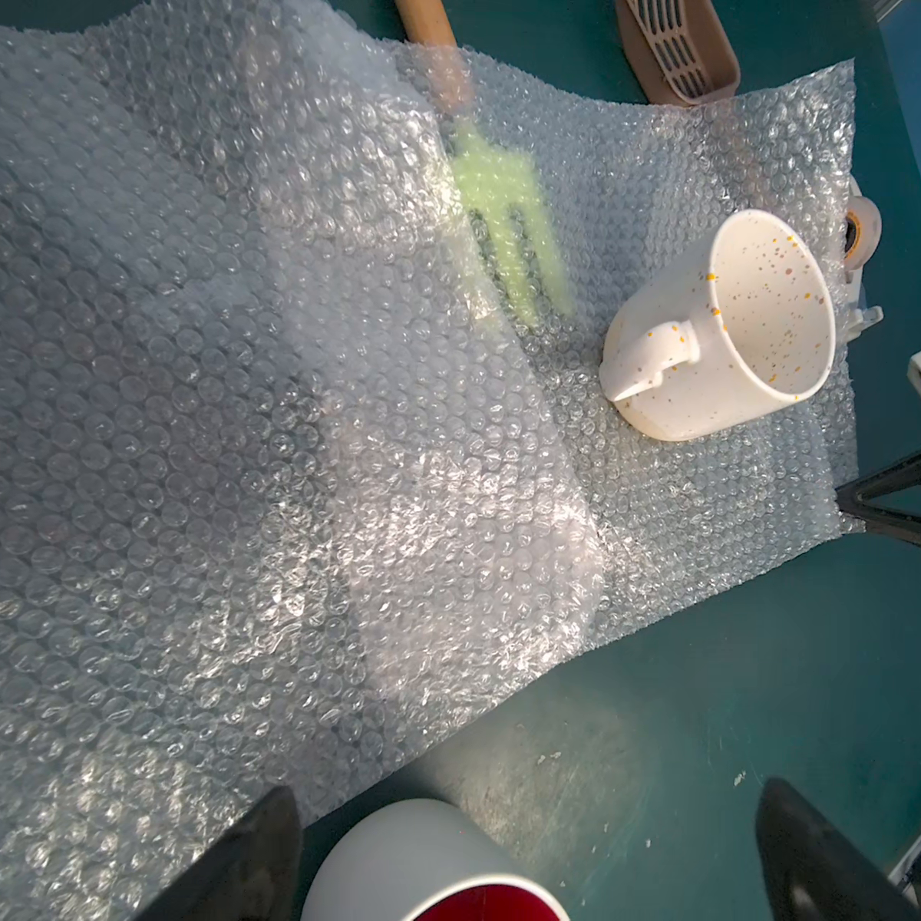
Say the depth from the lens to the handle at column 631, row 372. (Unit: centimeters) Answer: 26.1 cm
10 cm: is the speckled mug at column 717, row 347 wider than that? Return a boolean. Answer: false
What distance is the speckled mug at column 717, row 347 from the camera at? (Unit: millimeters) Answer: 235 mm
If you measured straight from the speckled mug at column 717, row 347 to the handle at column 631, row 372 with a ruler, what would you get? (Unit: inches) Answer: 1.7 in
